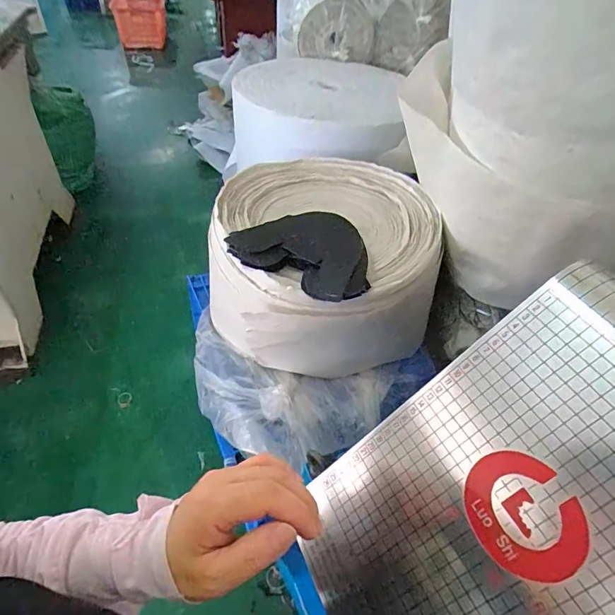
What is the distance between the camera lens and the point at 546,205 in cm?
56.6

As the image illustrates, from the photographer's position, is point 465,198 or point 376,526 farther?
point 465,198

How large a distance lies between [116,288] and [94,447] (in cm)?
61.5

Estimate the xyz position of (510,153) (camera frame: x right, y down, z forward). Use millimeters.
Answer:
(264, -201, 552)

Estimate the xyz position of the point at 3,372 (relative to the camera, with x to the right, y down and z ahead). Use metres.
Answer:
(-1.017, 0.217, 1.416)

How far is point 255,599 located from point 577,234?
109.3 centimetres

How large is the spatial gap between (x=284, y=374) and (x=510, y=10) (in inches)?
24.68

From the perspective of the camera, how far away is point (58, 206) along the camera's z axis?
5.881 feet

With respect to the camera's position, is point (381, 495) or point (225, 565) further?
point (381, 495)

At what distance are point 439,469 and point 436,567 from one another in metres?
0.070

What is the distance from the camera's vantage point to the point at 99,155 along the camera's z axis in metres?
2.252

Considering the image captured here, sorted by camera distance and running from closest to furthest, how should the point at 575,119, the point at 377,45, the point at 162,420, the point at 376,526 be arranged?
1. the point at 376,526
2. the point at 575,119
3. the point at 377,45
4. the point at 162,420

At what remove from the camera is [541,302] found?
32.7 cm

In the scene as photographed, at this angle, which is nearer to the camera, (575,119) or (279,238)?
(575,119)

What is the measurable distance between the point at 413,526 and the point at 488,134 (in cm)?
48.4

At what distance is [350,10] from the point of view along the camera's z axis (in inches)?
39.68

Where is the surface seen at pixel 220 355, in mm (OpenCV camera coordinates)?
(-169, 94, 824)

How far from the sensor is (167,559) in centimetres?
27.1

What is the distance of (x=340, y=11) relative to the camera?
3.287 ft

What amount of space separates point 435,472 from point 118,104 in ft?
8.845

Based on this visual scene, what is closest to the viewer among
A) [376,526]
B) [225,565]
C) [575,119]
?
[225,565]

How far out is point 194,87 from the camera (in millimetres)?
2342

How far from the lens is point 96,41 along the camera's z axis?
6.633 feet
